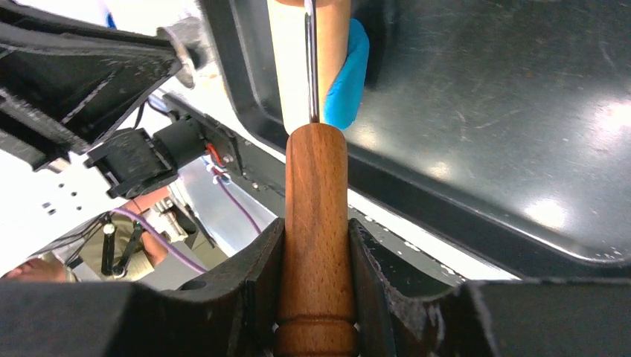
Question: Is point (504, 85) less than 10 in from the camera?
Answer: yes

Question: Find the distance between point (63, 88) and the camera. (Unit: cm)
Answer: 18.1 cm

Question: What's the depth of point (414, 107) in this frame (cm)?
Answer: 20.5 cm

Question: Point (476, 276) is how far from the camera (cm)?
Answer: 25.1 cm

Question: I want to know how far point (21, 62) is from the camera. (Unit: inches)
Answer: 6.4 in

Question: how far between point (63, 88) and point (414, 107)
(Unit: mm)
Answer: 208 mm

